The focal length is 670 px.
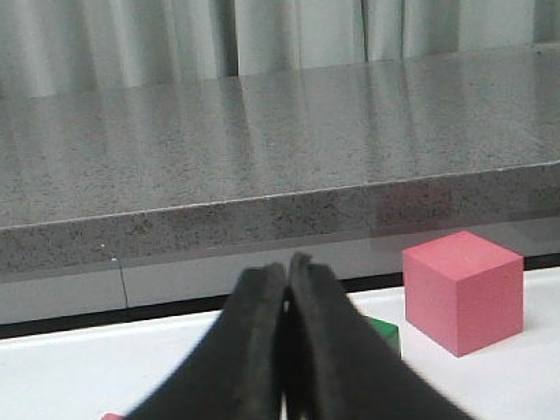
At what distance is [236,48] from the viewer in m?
1.158

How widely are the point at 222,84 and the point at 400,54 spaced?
327 mm

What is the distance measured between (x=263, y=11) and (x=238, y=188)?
646 mm

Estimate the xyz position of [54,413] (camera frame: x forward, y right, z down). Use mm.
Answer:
(472, -153, 137)

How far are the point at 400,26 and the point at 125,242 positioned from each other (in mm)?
772

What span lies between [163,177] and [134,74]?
56.8cm

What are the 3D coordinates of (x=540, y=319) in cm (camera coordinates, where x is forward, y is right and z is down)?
(51.4, 19.5, 8.1)

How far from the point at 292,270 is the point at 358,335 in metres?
0.030

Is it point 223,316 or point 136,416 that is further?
point 223,316

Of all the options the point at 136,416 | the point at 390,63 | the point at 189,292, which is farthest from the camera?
the point at 390,63

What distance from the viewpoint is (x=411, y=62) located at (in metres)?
1.090

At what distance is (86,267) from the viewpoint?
1.840 ft

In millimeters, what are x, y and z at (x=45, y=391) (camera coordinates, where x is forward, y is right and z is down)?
(496, -167, 129)

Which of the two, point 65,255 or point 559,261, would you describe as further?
point 559,261

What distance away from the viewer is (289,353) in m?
0.110

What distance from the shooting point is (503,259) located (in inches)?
18.89

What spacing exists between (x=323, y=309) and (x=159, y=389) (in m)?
0.030

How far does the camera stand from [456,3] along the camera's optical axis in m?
1.175

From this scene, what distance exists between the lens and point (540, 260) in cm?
58.7

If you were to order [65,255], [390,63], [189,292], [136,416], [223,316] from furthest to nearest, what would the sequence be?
1. [390,63]
2. [189,292]
3. [65,255]
4. [223,316]
5. [136,416]

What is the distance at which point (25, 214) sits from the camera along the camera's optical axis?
0.560 m

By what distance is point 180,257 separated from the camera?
56.7 centimetres
